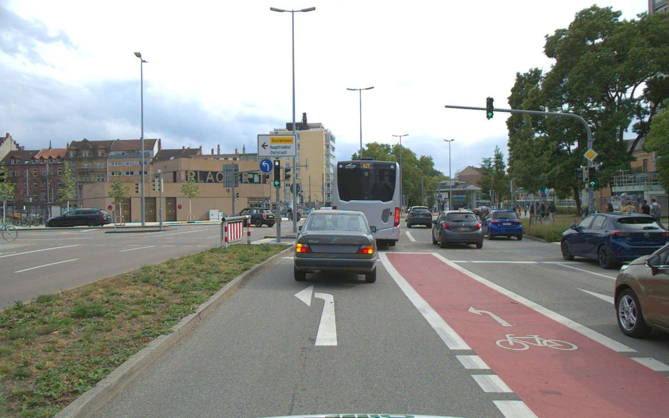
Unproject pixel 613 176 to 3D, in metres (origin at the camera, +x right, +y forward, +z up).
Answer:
(24.50, 50.48, 2.49)

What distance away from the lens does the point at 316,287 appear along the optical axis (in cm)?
1059

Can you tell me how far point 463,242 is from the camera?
22.5 m

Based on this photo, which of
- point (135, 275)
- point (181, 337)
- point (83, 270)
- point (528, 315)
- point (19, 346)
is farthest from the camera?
point (83, 270)

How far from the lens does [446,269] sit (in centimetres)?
1429

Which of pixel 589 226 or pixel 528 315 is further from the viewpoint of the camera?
pixel 589 226

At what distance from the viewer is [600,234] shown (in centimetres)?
1517

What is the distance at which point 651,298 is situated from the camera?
21.8 ft

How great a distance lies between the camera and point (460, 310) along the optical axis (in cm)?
856

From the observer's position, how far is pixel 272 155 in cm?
2442

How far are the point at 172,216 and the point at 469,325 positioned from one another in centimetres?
6583

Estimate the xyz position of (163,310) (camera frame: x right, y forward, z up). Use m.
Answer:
(-2.38, 7.60, -1.35)

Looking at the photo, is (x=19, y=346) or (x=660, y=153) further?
(x=660, y=153)

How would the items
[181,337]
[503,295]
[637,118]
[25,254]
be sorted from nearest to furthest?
[181,337]
[503,295]
[25,254]
[637,118]

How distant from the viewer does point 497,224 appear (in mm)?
28321

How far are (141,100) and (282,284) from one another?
3589cm

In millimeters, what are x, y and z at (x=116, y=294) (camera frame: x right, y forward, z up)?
(-3456, 8701, -1314)

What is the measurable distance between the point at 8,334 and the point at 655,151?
2509 centimetres

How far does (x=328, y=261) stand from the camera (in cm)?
1042

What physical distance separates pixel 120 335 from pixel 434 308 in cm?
462

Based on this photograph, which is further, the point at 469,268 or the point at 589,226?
the point at 589,226

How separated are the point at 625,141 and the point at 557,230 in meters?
29.5

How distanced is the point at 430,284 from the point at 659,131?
18.6 metres
